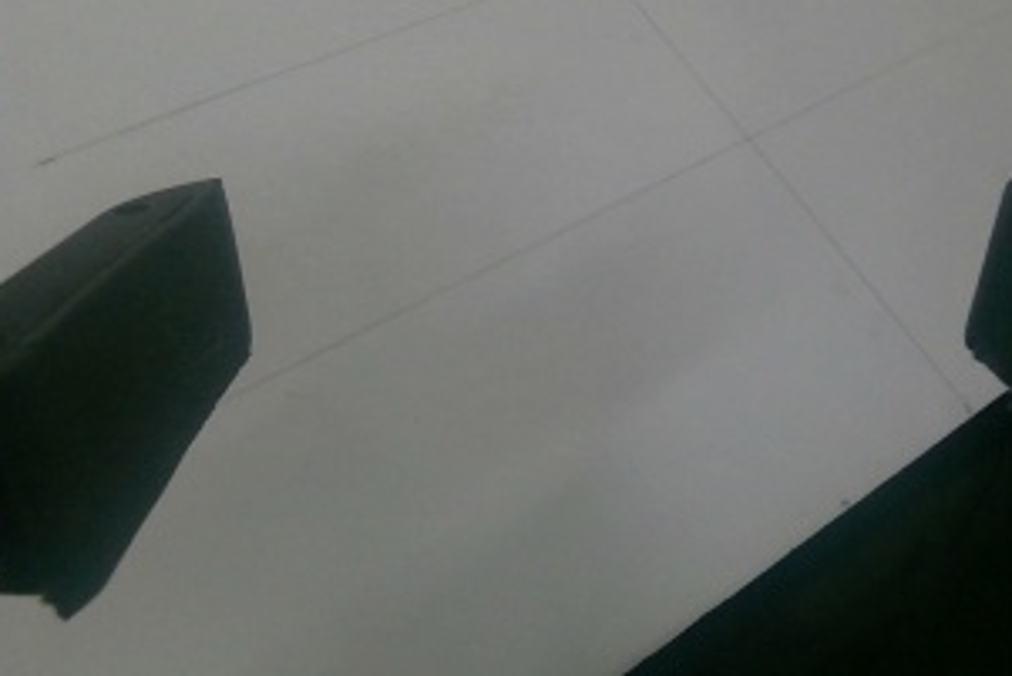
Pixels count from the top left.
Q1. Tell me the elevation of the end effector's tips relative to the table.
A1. 98 mm

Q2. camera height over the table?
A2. 192 mm

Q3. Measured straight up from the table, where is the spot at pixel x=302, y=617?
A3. 0 mm

